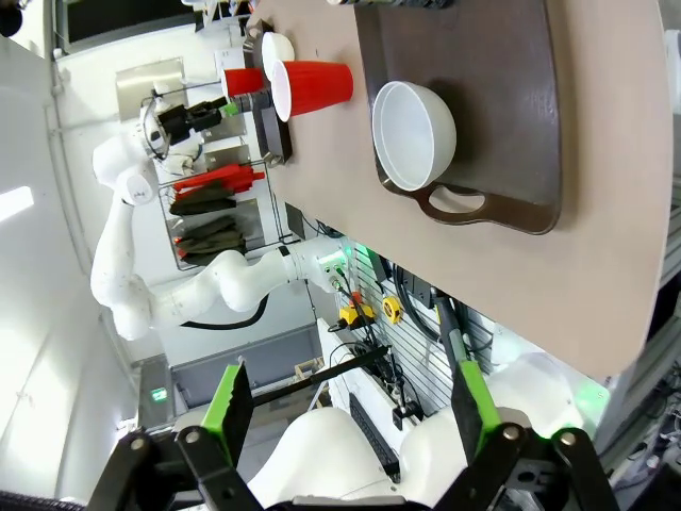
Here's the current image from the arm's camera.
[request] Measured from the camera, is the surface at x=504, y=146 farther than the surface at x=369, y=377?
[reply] no
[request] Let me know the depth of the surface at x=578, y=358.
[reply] 29.8 centimetres
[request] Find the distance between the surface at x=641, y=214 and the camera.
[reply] 21.1 centimetres
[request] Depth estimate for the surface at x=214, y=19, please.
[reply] 257.1 centimetres
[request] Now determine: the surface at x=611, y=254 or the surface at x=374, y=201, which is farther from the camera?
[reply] the surface at x=374, y=201
